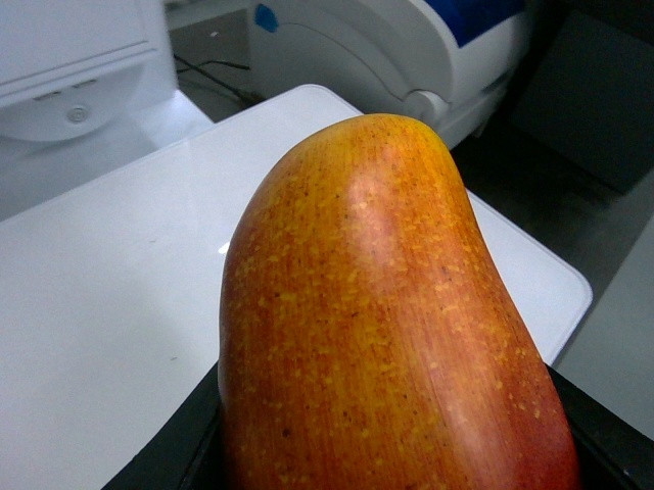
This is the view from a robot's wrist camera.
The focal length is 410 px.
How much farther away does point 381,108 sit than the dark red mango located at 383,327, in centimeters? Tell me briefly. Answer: Looks like 29.0 cm.
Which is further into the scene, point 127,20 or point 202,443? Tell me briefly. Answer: Point 127,20 is the more distant one.
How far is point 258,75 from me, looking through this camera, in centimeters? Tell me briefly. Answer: I'd estimate 43.4 cm.
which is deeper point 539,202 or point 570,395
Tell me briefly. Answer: Point 539,202 is more distant.
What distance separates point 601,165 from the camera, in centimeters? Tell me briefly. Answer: 47.0 cm, roughly.
